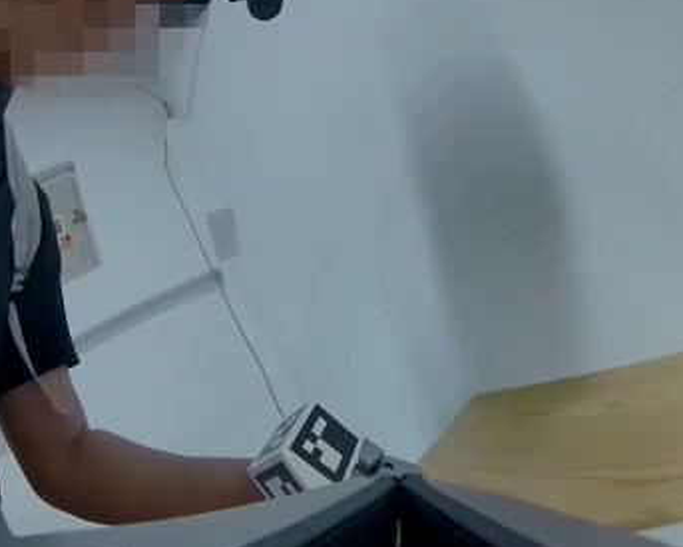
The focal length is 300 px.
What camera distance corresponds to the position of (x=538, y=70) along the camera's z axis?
304 mm

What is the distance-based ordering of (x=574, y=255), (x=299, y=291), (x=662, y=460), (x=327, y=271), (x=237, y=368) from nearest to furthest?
(x=662, y=460) → (x=574, y=255) → (x=327, y=271) → (x=299, y=291) → (x=237, y=368)

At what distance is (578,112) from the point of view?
0.284m

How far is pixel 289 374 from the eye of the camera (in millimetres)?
1056

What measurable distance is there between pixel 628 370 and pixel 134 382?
1.272 meters

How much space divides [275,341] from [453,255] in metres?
0.782

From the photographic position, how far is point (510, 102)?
0.345 m

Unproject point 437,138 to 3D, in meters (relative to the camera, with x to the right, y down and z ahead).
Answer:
(0.139, -0.214, 0.445)

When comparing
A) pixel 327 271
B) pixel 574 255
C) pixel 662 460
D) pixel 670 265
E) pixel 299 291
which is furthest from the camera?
pixel 299 291

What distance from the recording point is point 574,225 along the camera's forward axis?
32.6cm

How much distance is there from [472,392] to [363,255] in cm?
37.3

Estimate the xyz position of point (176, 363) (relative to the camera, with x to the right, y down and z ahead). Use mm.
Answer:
(-570, 280, 968)

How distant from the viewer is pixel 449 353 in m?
0.558

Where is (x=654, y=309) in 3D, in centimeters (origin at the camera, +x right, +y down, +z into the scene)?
(39.7, 2.6, 26.0)

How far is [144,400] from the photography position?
2.892 ft

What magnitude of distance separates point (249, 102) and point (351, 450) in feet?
2.902

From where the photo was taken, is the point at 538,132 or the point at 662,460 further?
the point at 538,132

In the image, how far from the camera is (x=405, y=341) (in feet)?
2.109

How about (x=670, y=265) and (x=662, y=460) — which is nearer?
(x=662, y=460)

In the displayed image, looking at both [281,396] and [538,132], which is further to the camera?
[281,396]

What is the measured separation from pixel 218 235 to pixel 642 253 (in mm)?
1191

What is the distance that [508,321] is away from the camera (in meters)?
0.439

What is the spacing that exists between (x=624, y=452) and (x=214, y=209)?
1276 millimetres
